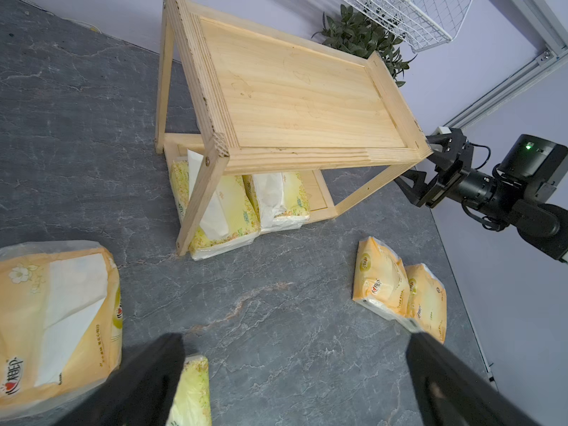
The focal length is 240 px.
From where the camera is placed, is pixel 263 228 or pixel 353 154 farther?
pixel 263 228

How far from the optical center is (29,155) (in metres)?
0.311

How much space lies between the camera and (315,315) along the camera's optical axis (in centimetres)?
40.7

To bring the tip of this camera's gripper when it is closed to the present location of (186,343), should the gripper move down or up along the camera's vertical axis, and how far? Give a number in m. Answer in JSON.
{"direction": "down", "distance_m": 0.107}

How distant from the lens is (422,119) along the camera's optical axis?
0.762m

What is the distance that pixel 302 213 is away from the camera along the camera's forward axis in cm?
39.4

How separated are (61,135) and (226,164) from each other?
31.6 cm

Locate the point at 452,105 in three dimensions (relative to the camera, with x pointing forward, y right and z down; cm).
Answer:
(71.6, 51.9, -31.0)

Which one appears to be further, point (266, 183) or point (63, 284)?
point (266, 183)

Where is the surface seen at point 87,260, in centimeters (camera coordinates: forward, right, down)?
(26.6, -21.3, 4.8)

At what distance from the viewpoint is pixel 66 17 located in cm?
41.5

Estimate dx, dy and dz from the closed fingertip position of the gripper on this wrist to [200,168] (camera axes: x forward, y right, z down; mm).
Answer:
(102, -71, -83)

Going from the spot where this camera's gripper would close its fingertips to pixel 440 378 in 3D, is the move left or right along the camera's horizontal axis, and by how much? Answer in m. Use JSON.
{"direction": "right", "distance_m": 0.046}

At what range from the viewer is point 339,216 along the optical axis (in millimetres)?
529

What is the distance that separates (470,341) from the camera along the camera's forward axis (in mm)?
579

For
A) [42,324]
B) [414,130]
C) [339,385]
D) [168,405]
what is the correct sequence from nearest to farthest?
[168,405], [42,324], [414,130], [339,385]

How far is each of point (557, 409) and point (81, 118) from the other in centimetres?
104.6

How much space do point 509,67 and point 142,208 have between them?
0.912 m

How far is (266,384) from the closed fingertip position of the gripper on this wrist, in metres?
0.295

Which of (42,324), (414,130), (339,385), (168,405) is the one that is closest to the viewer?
(168,405)

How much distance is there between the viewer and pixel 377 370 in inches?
16.60

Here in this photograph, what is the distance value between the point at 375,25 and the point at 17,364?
0.629m

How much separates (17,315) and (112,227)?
0.118 metres

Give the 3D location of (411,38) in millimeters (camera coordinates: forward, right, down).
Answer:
(397, 218, -278)

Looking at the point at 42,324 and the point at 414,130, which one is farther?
the point at 414,130

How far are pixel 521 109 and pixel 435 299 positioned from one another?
0.557 metres

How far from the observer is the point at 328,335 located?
0.404 meters
